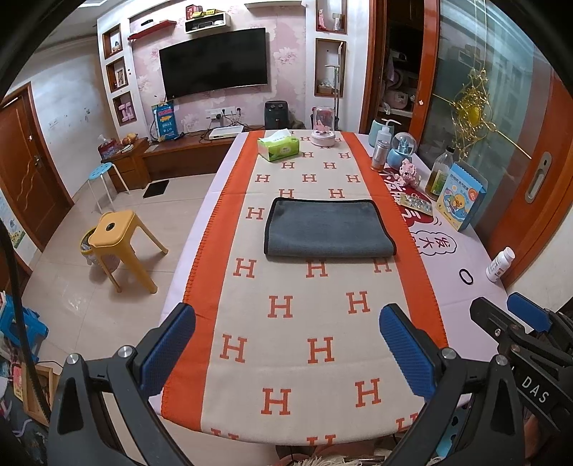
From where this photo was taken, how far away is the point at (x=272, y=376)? 12.3 inches
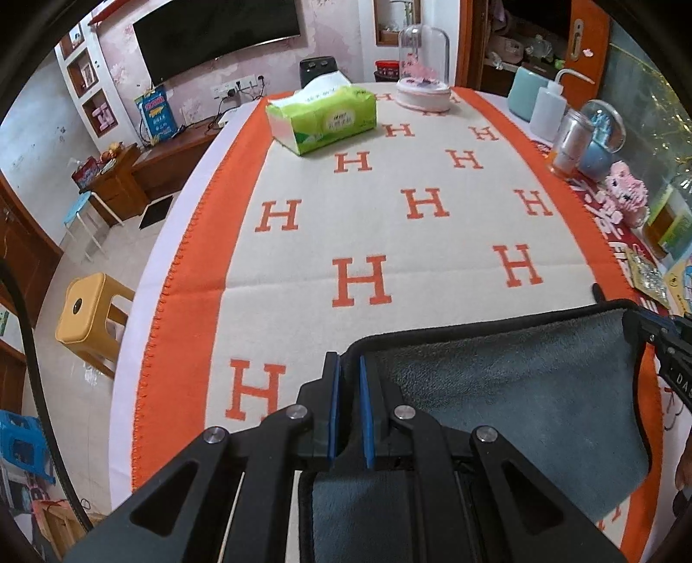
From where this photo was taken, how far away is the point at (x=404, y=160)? 11.6 inches
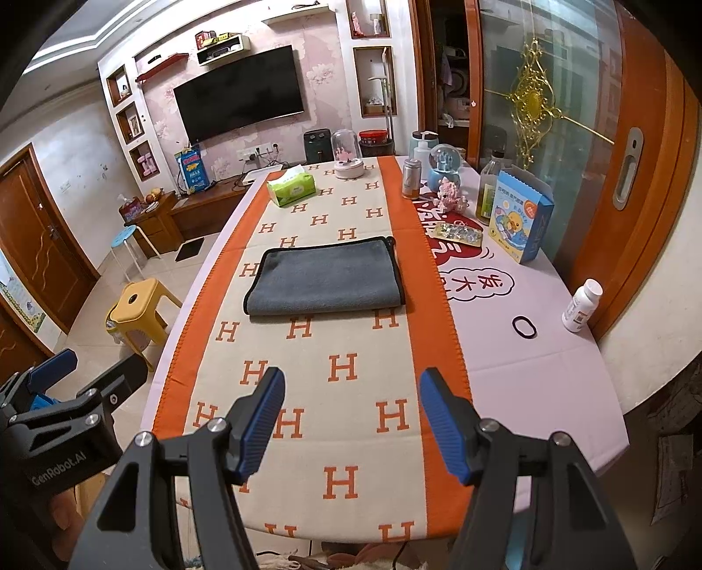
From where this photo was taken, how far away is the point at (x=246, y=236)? 27.6 inches
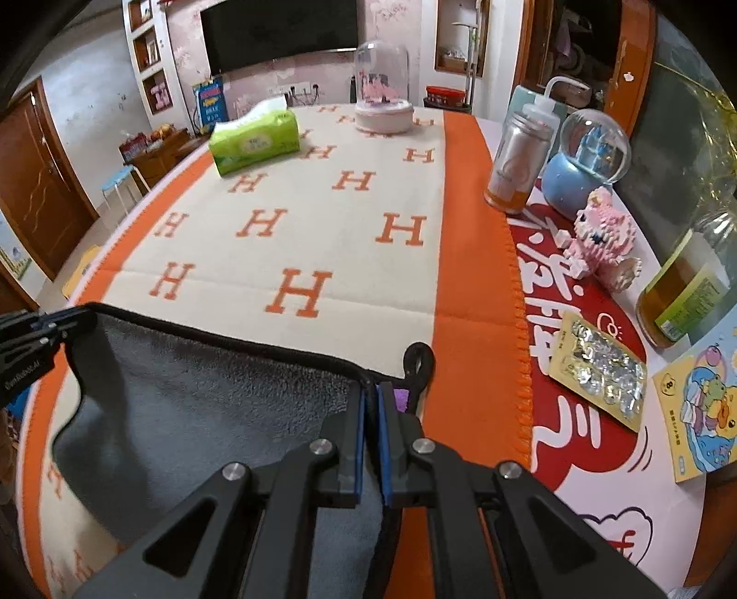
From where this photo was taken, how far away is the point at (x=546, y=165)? 11.3 inches
